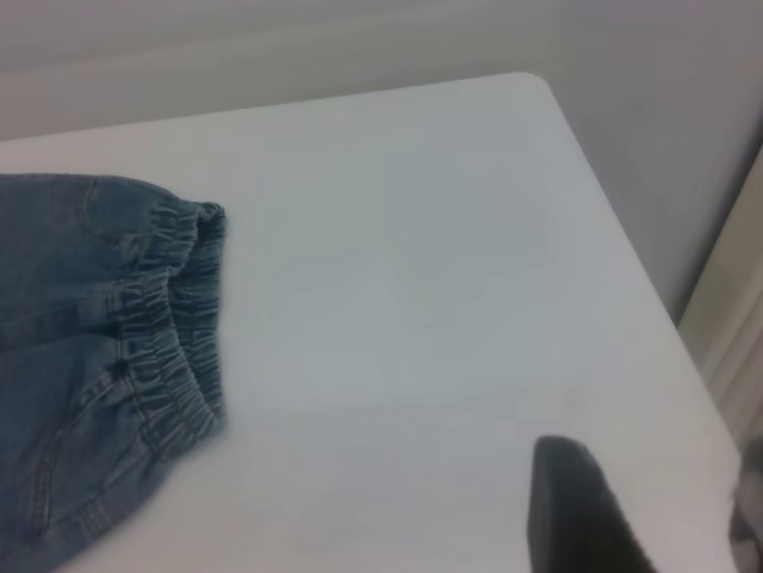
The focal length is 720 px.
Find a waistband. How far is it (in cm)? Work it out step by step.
Position in the image: (179, 322)
Edge pixels: (119, 328), (215, 329)
Span in the image = √((215 - 119)² + (329 - 328)²) = 96 px
Real span ≈ 7.1 cm
Depth = focal length · real span / span in the image = 720 · 7.1 / 96 = 53.2 cm
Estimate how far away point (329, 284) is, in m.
0.566
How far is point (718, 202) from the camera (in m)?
1.056
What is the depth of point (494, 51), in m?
0.814
